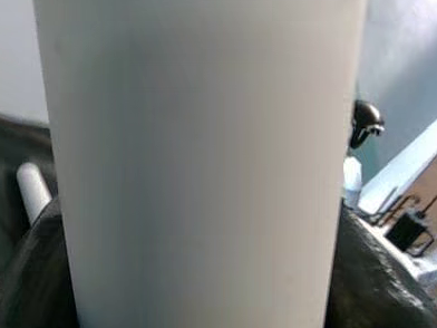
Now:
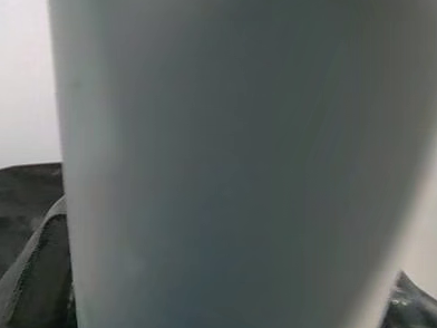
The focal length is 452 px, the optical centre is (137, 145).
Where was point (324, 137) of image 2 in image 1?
out of view
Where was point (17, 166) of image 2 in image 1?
out of view
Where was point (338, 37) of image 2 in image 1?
out of view
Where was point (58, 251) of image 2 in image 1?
on the gripper
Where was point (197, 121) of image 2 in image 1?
out of view
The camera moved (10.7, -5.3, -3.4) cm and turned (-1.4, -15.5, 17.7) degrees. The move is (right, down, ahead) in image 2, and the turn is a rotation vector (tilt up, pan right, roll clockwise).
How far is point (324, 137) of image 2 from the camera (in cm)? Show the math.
In image 1: out of view, so can't triangulate
Depth ≈ 5.1 cm
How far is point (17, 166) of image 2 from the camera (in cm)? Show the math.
In image 1: out of view, so can't triangulate
Depth ≈ 68.2 cm
